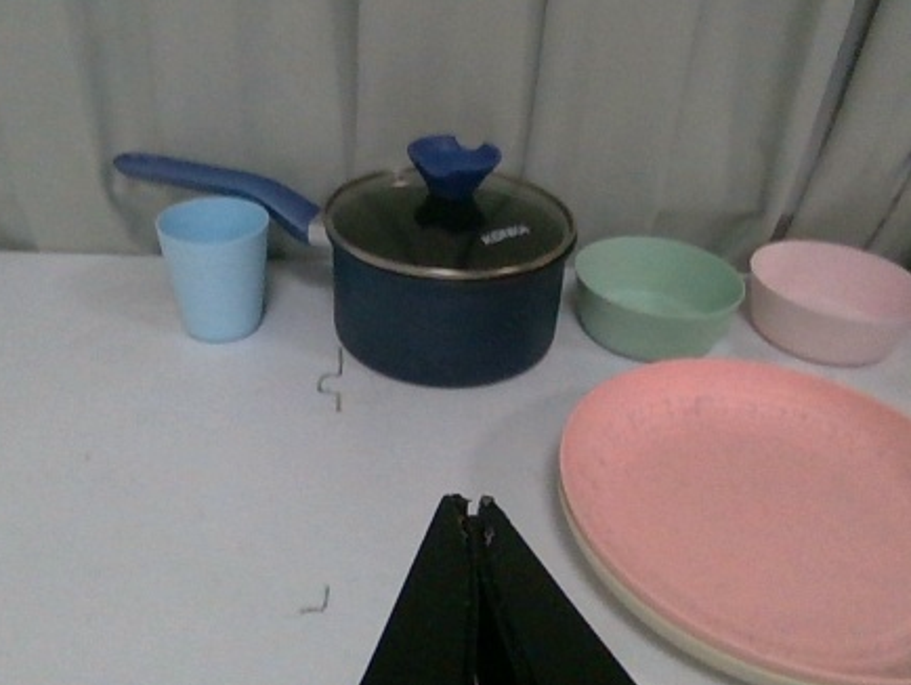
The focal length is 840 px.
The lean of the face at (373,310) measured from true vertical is 5 degrees.
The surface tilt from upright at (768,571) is 88 degrees.
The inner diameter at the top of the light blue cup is 7.0 cm.
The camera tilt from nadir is 56 degrees.
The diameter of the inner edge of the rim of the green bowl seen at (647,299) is 11.3 cm.
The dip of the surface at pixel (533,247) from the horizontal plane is 15 degrees.
